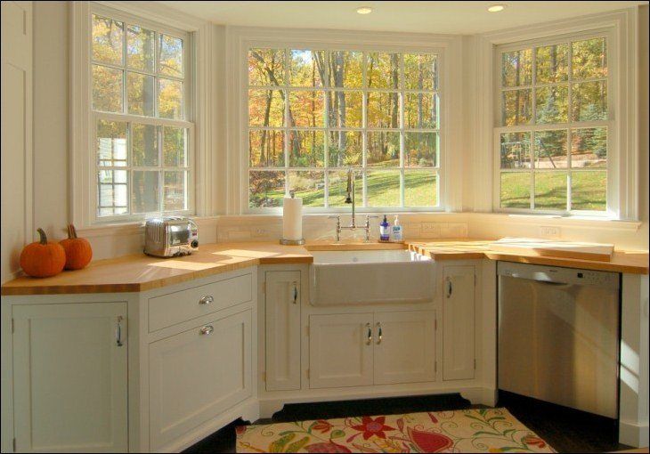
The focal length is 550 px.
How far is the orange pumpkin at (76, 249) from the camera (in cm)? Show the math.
Endpoints: (72, 223), (79, 269)
Actual span ≈ 21.7 cm
Apparent span = √((79 - 72)² + (269 - 223)²) = 47 px
Depth = focal length × actual span / apparent span = 550 × 21.7 / 47 = 253.9 cm
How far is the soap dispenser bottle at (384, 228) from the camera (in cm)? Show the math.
Endpoints: (384, 214), (384, 241)
Actual span ≈ 17.8 cm
Apparent span = 241 - 214 = 27 px
Depth = focal length × actual span / apparent span = 550 × 17.8 / 27 = 362.6 cm
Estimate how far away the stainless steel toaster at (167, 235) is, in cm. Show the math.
Endpoints: (144, 237), (198, 237)
Actual span ≈ 29.2 cm
Apparent span = 198 - 144 = 54 px
Depth = focal length × actual span / apparent span = 550 × 29.2 / 54 = 297.4 cm
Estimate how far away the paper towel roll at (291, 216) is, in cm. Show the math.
Endpoints: (292, 197), (292, 241)
Actual span ≈ 27.8 cm
Apparent span = 241 - 197 = 44 px
Depth = focal length × actual span / apparent span = 550 × 27.8 / 44 = 347.5 cm
